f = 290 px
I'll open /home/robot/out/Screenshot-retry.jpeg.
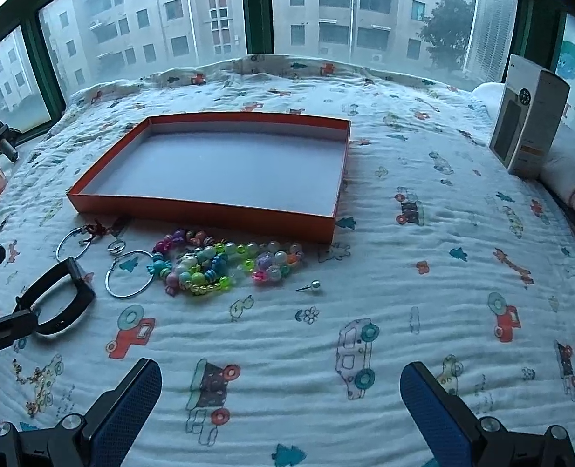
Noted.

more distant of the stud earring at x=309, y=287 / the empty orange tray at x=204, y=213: empty orange tray
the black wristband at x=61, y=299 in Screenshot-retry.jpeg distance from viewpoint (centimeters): 19.6
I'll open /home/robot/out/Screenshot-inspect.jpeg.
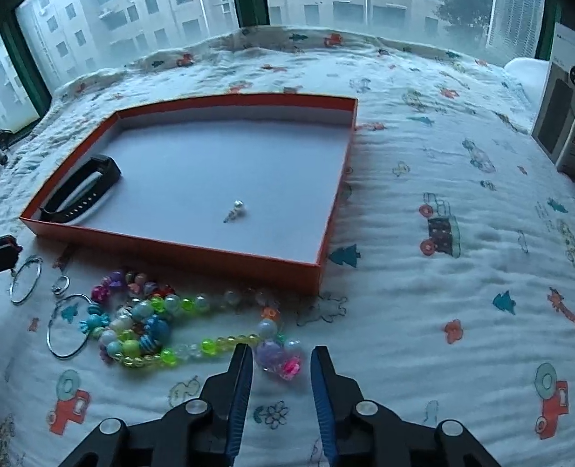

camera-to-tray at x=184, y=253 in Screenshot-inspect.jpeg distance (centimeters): 14.9
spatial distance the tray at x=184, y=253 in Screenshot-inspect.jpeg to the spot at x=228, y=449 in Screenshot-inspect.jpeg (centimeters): 11.0
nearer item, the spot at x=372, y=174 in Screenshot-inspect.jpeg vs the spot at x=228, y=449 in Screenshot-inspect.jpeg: spot at x=228, y=449 in Screenshot-inspect.jpeg
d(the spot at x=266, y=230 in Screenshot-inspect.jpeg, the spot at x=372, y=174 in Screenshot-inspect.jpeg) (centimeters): 9.5
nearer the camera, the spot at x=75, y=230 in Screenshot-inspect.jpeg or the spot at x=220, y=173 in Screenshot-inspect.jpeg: spot at x=75, y=230 in Screenshot-inspect.jpeg
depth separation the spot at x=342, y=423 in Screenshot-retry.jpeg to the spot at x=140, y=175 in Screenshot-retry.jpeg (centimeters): 18.3
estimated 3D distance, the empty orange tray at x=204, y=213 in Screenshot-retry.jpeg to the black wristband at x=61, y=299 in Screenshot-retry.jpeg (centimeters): 15.8
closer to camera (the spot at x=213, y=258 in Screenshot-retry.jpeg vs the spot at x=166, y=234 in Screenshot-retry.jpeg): spot at x=213, y=258 in Screenshot-retry.jpeg
